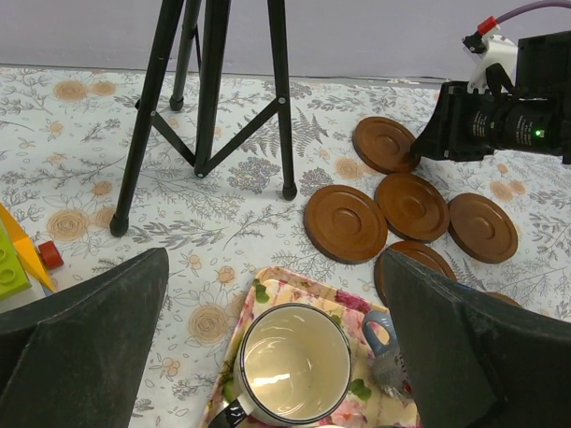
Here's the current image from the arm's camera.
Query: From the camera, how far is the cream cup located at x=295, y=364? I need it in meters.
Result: About 0.36 meters.
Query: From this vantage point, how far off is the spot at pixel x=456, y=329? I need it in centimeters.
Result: Roughly 9 centimeters.
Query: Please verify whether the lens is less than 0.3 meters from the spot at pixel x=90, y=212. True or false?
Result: False
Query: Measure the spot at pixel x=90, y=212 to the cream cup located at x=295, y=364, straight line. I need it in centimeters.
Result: The distance is about 27 centimeters.
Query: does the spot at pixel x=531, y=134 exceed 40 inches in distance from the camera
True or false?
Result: False
